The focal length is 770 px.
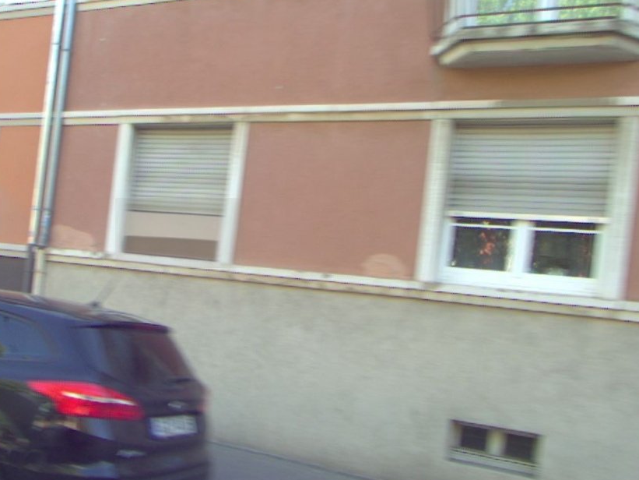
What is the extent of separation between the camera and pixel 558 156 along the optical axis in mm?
7679

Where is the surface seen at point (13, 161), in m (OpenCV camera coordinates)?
(-4.05, -1.03, 9.77)

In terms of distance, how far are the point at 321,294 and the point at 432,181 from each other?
150 cm

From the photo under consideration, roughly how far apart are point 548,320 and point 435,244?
1.21 meters

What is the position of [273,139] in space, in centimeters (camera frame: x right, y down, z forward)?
(-52, -105, 850)

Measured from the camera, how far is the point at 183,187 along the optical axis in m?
9.01

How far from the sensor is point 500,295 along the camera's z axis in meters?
7.42

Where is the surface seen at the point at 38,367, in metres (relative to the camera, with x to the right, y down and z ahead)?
(-1.57, 0.68, 4.09)

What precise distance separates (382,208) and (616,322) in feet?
7.51

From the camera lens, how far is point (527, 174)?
7.73 m

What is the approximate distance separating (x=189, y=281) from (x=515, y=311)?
3401mm

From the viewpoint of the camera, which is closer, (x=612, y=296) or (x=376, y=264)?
(x=612, y=296)

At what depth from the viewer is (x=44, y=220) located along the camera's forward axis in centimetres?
931

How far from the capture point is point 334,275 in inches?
315

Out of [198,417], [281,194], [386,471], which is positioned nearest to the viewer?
[198,417]

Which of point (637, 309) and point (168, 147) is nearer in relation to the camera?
point (637, 309)

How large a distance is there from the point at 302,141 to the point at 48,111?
11.3 ft

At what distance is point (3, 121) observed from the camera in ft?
32.3

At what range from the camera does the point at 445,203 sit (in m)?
7.87

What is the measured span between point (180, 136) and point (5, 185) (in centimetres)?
264

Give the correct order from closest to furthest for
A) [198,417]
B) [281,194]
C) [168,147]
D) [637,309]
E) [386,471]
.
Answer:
[198,417] → [637,309] → [386,471] → [281,194] → [168,147]

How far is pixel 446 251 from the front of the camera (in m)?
7.95

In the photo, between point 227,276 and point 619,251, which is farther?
point 227,276
